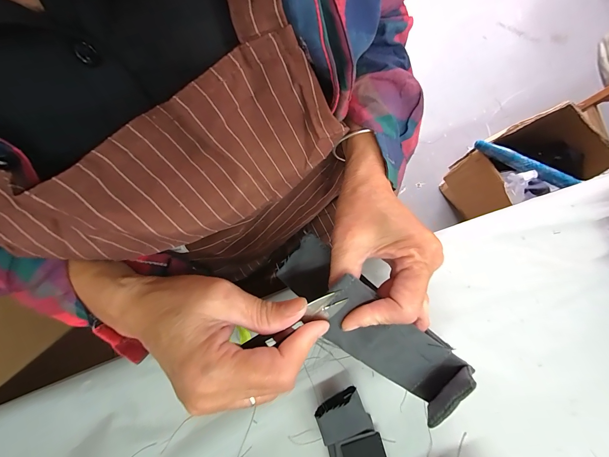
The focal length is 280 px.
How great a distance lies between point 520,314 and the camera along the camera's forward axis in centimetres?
29.8

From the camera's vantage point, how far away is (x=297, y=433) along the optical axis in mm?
265

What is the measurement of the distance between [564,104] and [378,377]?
121.4 centimetres

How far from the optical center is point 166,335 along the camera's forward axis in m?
0.16

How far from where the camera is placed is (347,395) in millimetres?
252

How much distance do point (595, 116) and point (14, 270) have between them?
1.75m

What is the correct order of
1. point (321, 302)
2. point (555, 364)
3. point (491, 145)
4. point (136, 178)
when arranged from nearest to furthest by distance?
point (136, 178), point (321, 302), point (555, 364), point (491, 145)

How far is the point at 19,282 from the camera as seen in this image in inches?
8.73

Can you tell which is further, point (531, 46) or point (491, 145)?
point (531, 46)

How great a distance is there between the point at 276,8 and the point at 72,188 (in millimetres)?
126

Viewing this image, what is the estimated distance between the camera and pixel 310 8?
131 mm

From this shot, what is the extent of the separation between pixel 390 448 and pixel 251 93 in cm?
32.2

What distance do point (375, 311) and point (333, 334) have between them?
3.5 centimetres

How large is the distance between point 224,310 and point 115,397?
0.637 ft

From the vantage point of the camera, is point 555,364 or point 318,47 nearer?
point 318,47

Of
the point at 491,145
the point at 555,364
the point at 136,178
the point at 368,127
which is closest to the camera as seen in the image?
the point at 136,178

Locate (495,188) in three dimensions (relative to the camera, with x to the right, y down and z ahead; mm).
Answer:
(584, -121, 867)

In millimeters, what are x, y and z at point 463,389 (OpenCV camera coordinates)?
(108, 110, 192)

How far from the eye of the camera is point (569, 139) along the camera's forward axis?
3.356 feet

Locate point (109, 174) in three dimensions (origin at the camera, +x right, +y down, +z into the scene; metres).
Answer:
(-0.102, -0.028, 0.148)

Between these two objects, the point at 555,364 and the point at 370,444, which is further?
the point at 555,364

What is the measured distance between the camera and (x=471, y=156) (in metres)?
0.92

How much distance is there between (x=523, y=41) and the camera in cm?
139.7
